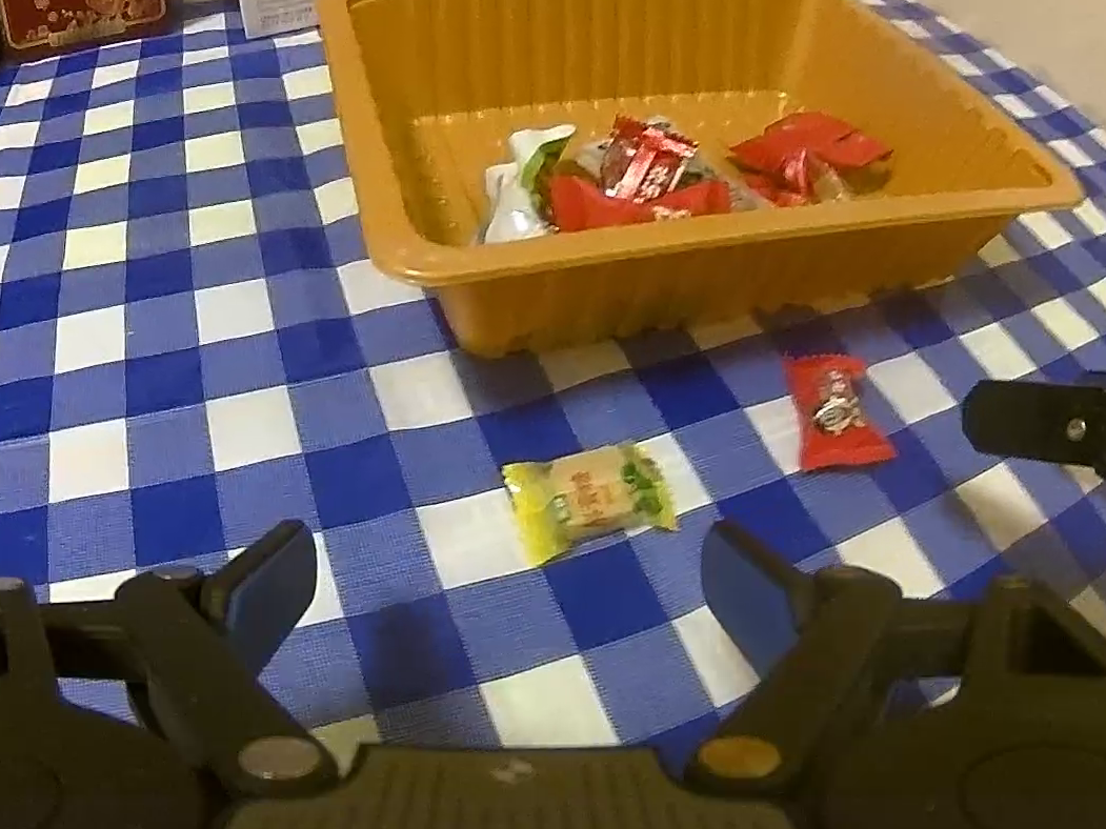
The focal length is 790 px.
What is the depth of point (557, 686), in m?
0.182
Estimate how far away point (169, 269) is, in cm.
28.0
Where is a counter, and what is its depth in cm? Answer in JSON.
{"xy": [6, 309], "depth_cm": 25.7}
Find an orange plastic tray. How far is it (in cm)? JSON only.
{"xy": [1017, 141], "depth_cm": 26.7}
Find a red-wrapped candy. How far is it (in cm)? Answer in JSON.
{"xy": [835, 411], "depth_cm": 23.5}
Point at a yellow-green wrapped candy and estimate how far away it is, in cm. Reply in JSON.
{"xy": [592, 501], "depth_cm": 21.2}
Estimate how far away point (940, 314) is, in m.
0.284
